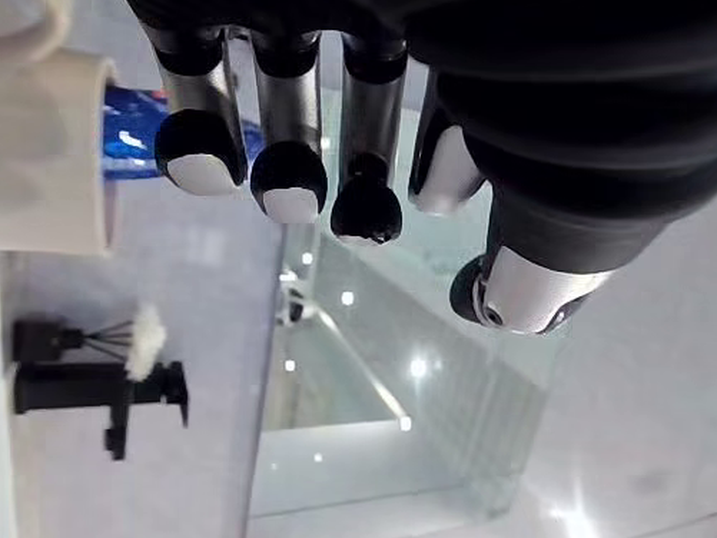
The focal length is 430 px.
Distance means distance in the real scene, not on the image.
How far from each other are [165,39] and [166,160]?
30 mm

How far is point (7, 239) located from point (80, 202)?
0.032 m

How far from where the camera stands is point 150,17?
8.1 cm

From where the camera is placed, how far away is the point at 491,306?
103 mm

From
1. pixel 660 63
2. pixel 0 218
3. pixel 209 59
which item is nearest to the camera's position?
pixel 660 63

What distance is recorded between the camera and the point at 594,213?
6.7 cm

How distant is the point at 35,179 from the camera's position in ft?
0.494

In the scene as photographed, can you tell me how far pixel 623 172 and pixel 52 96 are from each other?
0.563 ft

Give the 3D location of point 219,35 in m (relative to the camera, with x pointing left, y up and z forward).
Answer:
(0.030, 0.050, 0.092)

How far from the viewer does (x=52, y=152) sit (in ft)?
0.491

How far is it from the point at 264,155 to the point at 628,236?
0.300 feet

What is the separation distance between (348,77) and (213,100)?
3.6cm

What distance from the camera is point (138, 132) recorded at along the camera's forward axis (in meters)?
0.186

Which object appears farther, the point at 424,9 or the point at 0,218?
the point at 0,218

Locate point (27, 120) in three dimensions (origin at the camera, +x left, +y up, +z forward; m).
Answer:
(0.114, 0.051, 0.145)

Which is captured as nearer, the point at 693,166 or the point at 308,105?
the point at 693,166

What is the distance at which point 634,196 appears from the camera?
0.065 meters

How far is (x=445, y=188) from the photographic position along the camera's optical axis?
0.116 metres

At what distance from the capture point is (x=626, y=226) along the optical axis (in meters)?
0.068

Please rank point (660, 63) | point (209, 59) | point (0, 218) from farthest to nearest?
point (0, 218)
point (209, 59)
point (660, 63)

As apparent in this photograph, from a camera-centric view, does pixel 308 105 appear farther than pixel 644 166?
Yes

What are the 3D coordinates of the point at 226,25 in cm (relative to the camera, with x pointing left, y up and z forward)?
(2.5, 4.7, 8.3)

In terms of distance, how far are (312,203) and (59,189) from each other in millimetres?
102
